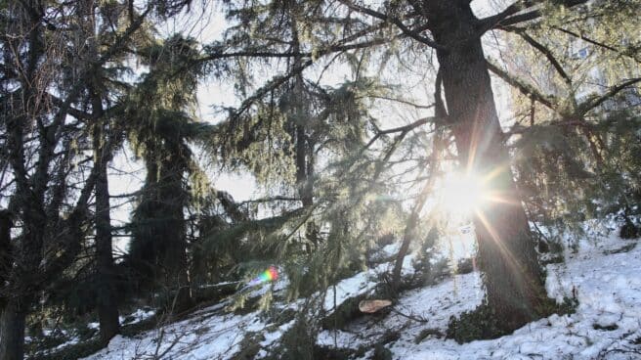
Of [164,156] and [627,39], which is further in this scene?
[164,156]

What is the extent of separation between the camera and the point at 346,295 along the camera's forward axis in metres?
7.61

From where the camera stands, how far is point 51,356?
11438mm

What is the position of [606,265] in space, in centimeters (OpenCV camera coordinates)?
(344, 103, 495)

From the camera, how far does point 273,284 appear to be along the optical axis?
414 centimetres

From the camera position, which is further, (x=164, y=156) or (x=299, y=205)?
(x=164, y=156)

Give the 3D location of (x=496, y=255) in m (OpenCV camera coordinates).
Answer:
(1.89, 0.81, 4.41)

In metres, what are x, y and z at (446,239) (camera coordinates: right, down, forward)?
(1.46, 0.69, 4.79)

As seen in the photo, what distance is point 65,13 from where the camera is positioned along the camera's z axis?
99.1 inches

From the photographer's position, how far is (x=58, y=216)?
638 centimetres

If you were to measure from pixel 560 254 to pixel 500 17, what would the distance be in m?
2.70

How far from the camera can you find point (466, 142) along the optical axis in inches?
180

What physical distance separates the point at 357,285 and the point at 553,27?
18.5 ft

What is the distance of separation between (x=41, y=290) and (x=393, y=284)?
20.4ft

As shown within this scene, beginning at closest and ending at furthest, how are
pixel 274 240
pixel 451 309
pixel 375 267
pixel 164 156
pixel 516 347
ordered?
pixel 516 347, pixel 274 240, pixel 451 309, pixel 375 267, pixel 164 156

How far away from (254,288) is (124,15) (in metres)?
2.99

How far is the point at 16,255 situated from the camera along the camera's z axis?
18.7 feet

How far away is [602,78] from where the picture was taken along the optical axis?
6230 mm

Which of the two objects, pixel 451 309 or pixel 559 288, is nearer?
pixel 559 288

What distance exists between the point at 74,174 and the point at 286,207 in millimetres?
3149

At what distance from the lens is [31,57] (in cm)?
477

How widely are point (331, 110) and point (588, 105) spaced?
3096 millimetres

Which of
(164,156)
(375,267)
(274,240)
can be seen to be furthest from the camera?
(164,156)
